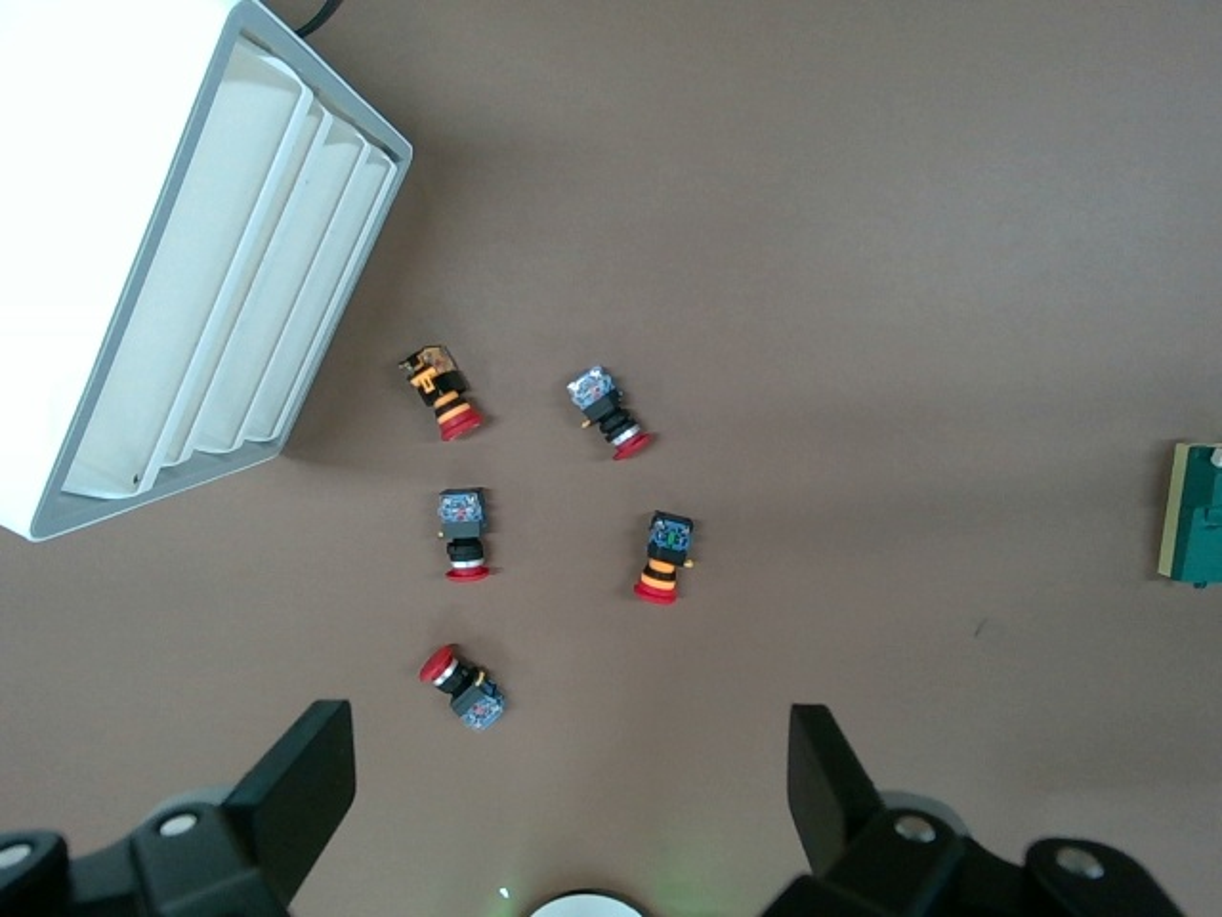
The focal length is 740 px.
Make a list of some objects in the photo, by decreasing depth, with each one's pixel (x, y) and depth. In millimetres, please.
1. small toy robot figure: [474, 698]; 658 mm
2. small toy robot figure: [671, 535]; 631 mm
3. small toy robot figure: [461, 512]; 629 mm
4. small toy robot figure: [594, 392]; 611 mm
5. small toy robot figure: [434, 373]; 601 mm

